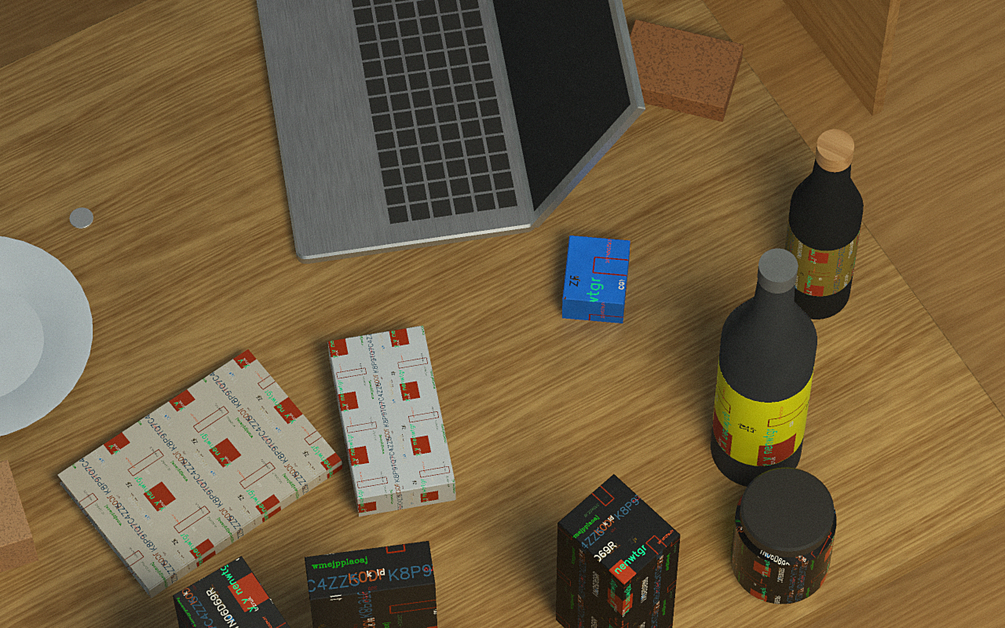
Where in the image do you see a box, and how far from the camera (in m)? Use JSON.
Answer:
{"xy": [391, 421], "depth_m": 2.965}

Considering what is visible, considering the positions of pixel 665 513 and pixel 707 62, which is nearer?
pixel 665 513

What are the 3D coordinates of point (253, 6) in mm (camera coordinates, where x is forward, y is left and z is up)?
(3211, 223, 276)

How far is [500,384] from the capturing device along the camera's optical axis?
9.909ft

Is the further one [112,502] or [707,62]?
[707,62]

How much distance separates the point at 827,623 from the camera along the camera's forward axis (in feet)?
11.987

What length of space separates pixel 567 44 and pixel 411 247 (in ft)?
0.722

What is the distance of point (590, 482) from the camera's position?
117.10 inches

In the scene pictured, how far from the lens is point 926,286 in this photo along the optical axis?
12.625 feet

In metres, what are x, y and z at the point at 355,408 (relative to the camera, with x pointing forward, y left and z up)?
(2.971, 0.122, -0.078)

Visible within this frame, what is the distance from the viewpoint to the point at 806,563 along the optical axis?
2852mm

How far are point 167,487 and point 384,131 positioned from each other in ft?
1.279

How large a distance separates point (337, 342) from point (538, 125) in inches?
10.49

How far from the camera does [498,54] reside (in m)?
3.168

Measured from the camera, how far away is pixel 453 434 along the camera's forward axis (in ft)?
9.833

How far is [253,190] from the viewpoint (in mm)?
3116

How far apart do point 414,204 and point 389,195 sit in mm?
24
